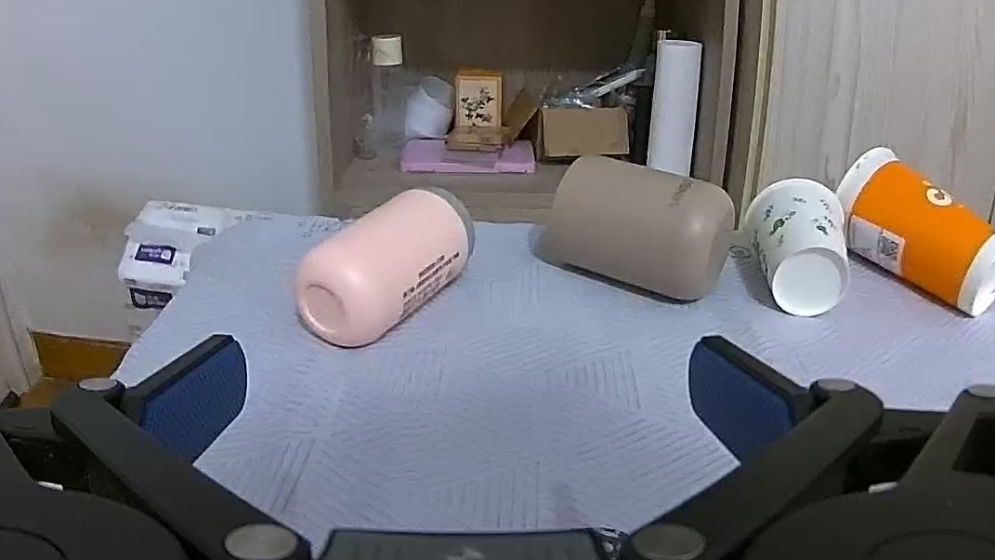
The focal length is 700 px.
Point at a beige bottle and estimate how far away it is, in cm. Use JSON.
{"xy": [649, 229], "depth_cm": 39.9}
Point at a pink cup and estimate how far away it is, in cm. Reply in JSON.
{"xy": [371, 274], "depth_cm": 35.4}
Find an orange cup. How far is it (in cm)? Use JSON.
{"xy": [908, 224], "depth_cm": 40.8}
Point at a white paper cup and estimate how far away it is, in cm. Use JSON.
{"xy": [794, 220], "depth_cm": 40.2}
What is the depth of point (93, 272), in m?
1.287
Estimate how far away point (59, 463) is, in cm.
8.1
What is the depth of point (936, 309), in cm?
38.9
